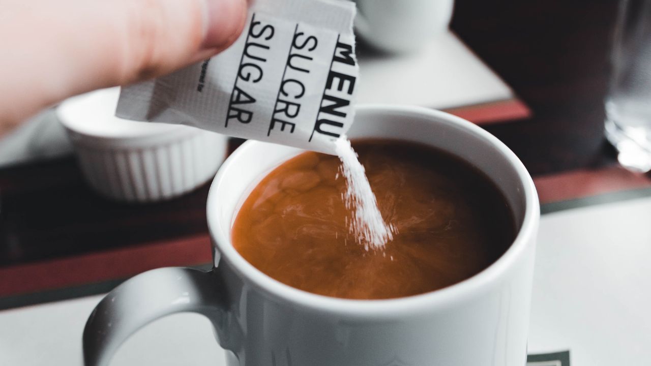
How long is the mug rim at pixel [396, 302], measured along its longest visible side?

It comes to about 8.2 cm.

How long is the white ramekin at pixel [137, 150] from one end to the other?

About 6.9 cm.

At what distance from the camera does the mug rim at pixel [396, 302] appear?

Around 21.6 cm.

